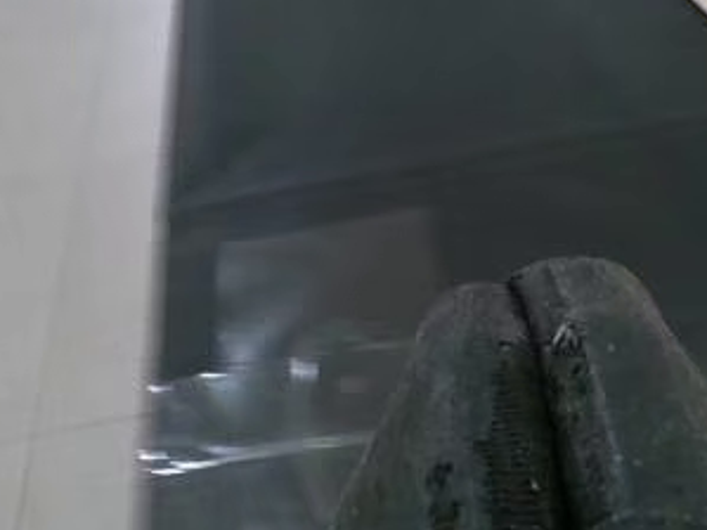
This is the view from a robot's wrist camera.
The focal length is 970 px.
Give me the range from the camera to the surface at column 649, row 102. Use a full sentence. The z-distance from the camera to the surface at column 649, row 102 is 276 millimetres.
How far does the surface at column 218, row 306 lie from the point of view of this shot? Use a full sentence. The surface at column 218, row 306 has a depth from the camera of 238 millimetres.
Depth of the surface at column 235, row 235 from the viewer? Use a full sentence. The camera is separated from the surface at column 235, row 235 by 256 millimetres.
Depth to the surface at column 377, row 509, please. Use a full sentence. Relative to the camera, the surface at column 377, row 509 sits at a depth of 69 millimetres.
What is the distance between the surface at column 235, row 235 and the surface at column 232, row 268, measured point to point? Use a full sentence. The distance separating the surface at column 235, row 235 and the surface at column 232, row 268 is roughly 13 millimetres.
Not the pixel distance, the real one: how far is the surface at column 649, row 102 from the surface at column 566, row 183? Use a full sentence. The Euclidean distance from the surface at column 649, row 102 to the surface at column 566, row 183 measures 45 millimetres.
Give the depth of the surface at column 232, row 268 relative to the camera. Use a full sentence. Along the camera's viewing axis, the surface at column 232, row 268 is 247 millimetres out.
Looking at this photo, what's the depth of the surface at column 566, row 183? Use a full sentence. The distance from the camera to the surface at column 566, row 183 comes out to 254 millimetres.
